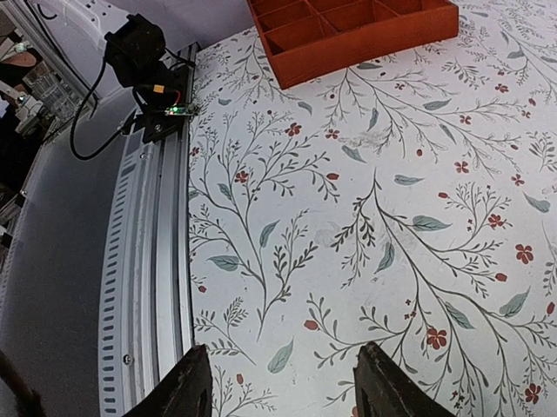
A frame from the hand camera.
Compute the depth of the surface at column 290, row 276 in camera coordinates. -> 23.3 centimeters
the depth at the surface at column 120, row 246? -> 31.8 centimeters
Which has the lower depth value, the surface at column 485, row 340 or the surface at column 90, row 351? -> the surface at column 485, row 340
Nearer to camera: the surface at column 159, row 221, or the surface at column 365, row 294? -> the surface at column 365, row 294
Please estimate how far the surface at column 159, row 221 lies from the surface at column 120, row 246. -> 6.3 centimeters
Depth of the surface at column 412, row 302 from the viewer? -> 18.9 centimeters
